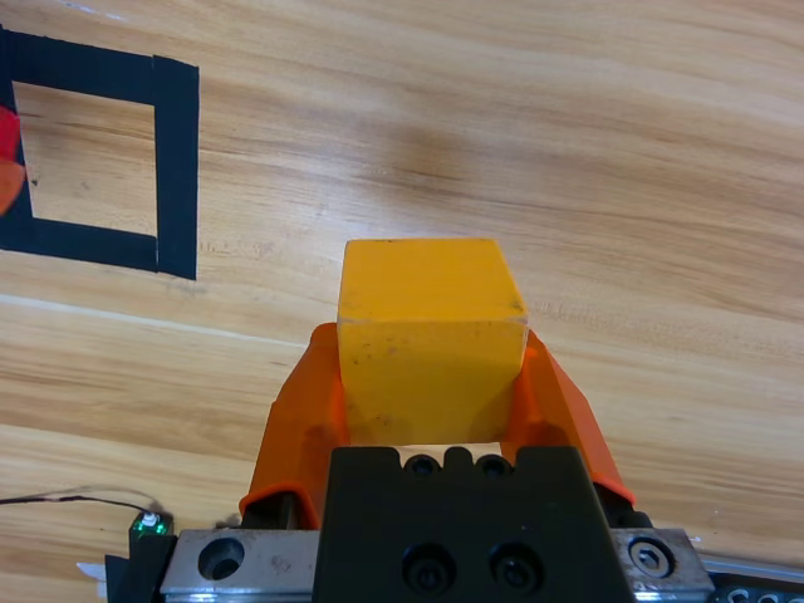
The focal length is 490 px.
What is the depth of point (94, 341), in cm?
27.4
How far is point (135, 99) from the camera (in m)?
0.22
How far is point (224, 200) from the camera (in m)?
0.24
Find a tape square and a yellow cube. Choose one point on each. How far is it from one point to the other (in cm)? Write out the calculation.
Tape square: at (177, 165), depth ≈ 23.2 cm
Yellow cube: at (427, 338), depth ≈ 10.7 cm
Difference in the image plane ≈ 13.5 cm
Depth difference = 23.2 - 10.7 = 12.5 cm
Total distance = √(difference in the image plane² + depth difference²) = √(13.5² + 12.5²) = 18.4 cm
